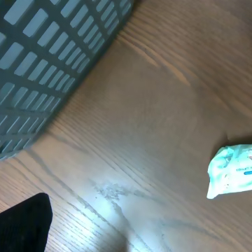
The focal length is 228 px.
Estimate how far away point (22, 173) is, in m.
0.379
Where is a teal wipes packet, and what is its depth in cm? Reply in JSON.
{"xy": [250, 166], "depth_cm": 33.7}
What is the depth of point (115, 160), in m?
0.372
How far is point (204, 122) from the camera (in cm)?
36.8
